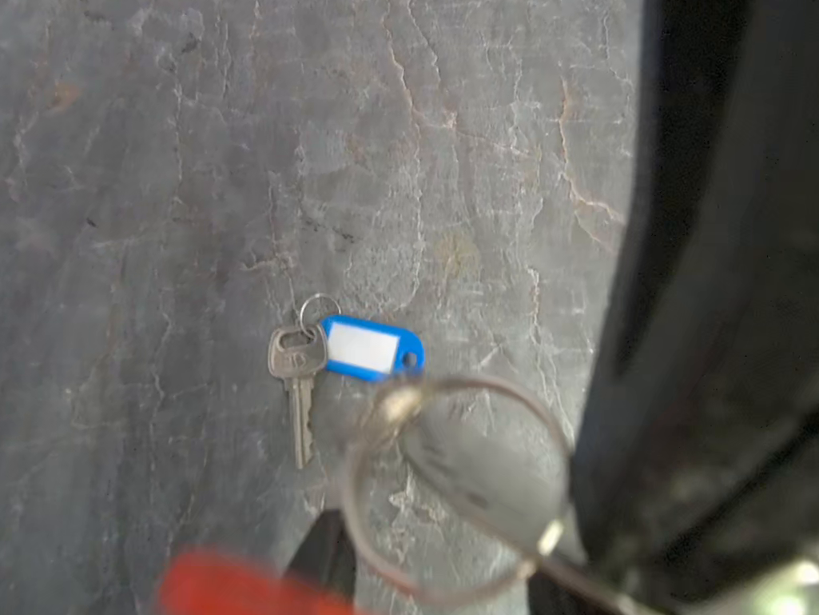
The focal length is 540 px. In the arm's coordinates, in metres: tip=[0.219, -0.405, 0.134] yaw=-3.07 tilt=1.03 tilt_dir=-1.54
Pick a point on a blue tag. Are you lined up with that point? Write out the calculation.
Blue tag: pixel (370, 351)
Where the gripper would land, going straight down: (404, 571)
Gap right in the picture ≈ -0.016 m
Gap up in the picture ≈ 0.073 m
Picture right, in the arm's axes = (cos(yaw), sin(yaw)) = (cos(-3.07), sin(-3.07)) = (-0.997, -0.072)
Picture up, in the arm's axes = (-sin(yaw), cos(yaw)) = (0.072, -0.997)
Move = gap right · picture right + gap up · picture up = -0.016 · (-0.997, -0.072) + 0.073 · (0.072, -0.997) = (0.021, -0.072) m
New position = tip + move = (0.219, -0.405) + (0.021, -0.072) = (0.240, -0.477) m
Length of the move = √(0.021² + (-0.072)²) = 0.075 m
Lined up (within 0.02 m)? 0.075 ≥ 0.02, so no
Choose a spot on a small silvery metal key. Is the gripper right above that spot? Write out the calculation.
Small silvery metal key: pixel (296, 351)
Where the gripper would land, going straight down: (404, 571)
Gap right in the picture ≈ -0.046 m
Gap up in the picture ≈ 0.074 m
Picture right, in the arm's axes = (cos(yaw), sin(yaw)) = (cos(-3.07), sin(-3.07)) = (-0.997, -0.072)
Picture up, in the arm's axes = (-sin(yaw), cos(yaw)) = (0.072, -0.997)
Move = gap right · picture right + gap up · picture up = -0.046 · (-0.997, -0.072) + 0.074 · (0.072, -0.997) = (0.051, -0.070) m
New position = tip + move = (0.219, -0.405) + (0.051, -0.070) = (0.270, -0.475) m
Length of the move = √(0.051² + (-0.070)²) = 0.087 m
Lined up (within 0.02 m)? 0.087 ≥ 0.02, so no
